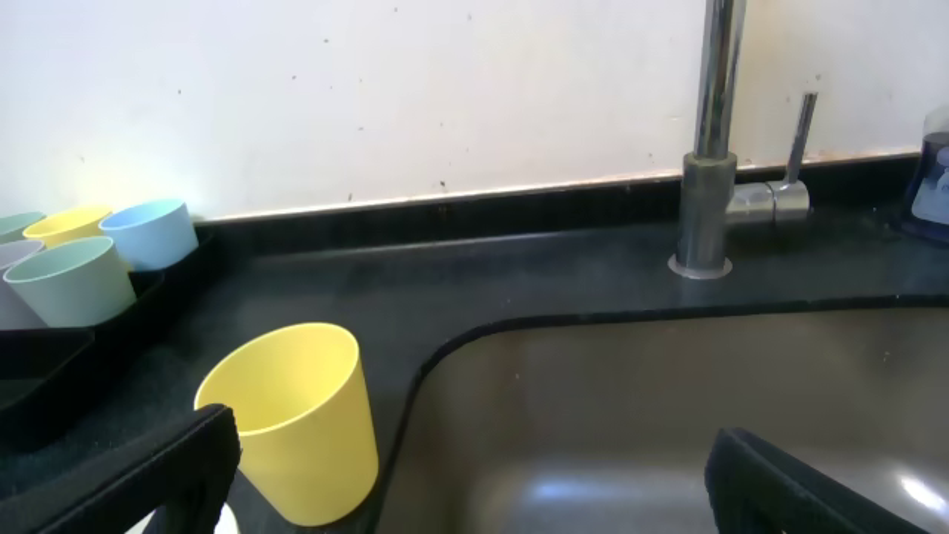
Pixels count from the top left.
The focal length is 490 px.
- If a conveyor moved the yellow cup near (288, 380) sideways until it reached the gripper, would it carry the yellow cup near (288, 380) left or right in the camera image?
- right
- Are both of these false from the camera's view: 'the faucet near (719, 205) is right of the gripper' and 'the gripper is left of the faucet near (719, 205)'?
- no
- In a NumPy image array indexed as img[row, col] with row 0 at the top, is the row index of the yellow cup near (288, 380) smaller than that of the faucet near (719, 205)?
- no
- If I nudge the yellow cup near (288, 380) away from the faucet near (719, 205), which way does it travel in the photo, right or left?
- left
